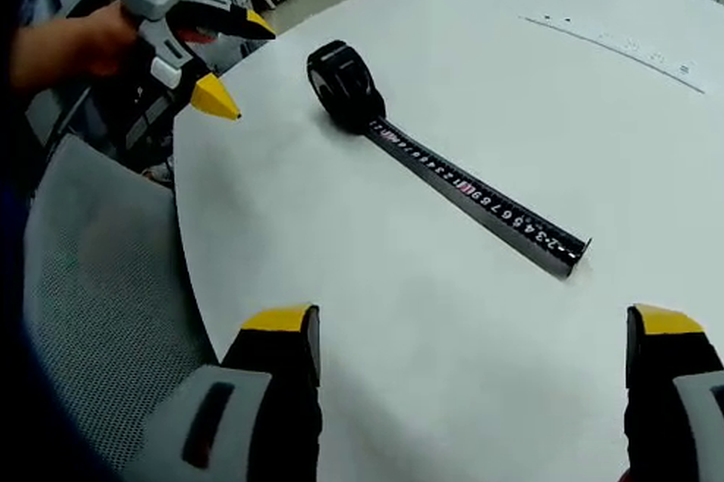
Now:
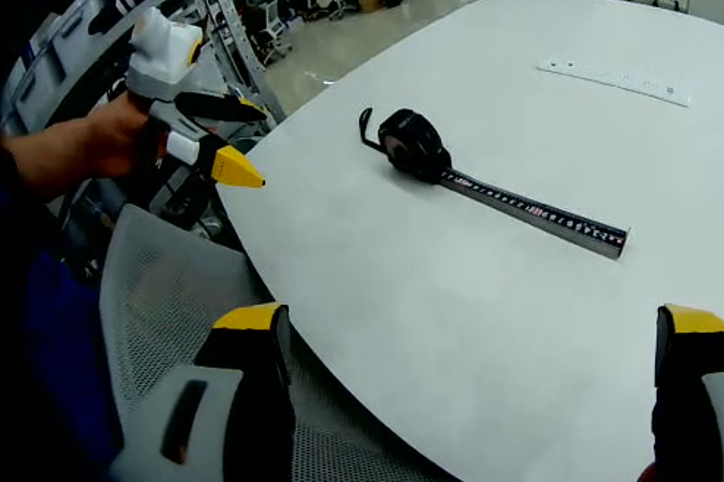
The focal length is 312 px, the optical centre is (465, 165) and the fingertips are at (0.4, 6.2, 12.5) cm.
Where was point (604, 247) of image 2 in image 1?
[549, 259]
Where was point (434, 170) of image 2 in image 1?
[359, 117]
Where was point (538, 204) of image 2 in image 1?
[471, 179]
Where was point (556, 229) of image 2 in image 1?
[488, 220]
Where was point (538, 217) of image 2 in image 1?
[468, 198]
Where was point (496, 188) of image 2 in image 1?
[425, 148]
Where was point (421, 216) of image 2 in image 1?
[340, 174]
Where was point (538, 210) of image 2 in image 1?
[470, 187]
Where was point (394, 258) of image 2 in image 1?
[296, 221]
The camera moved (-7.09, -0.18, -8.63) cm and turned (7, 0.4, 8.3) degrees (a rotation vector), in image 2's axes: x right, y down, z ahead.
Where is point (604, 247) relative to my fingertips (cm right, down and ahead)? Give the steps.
Match in image 1: (549, 259)
Lens distortion: too large to triangulate
Estimated depth ≈ 27.5 cm
Right of the camera ≈ 13.6 cm
Down from the camera ≈ 8.0 cm
Offset = (right, down, depth) − fingertips = (13.6, 8.0, 27.5) − (0.4, 6.2, 12.5) = (13.2, 1.8, 15.0) cm
Between the fingers? no
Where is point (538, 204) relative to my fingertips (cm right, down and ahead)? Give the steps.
Match in image 1: (471, 179)
Lens distortion: small
Without the rotation = (471, 179) rotated by (-7, -0.4, -8.3) degrees = (474, 217)
Parallax in x = 474 − 538 = -64 px
Pixels from centre = 474 − 465 = 9 px
Depth = (focal length × move right − pixels from centre × move ahead) / parallax = (312 × (-7.09) − 9 × (-8.63)) / (-64) = (-2212.08 − (-77.67)) / (-64) = -2134.41 / (-64) = 33.4 cm
Right of the camera ≈ 8.0 cm
Down from the camera ≈ 4.3 cm
Offset = (right, down, depth) − fingertips = (8.0, 4.3, 33.4) − (0.4, 6.2, 12.5) = (7.6, -1.9, 20.9) cm
Between the fingers? no
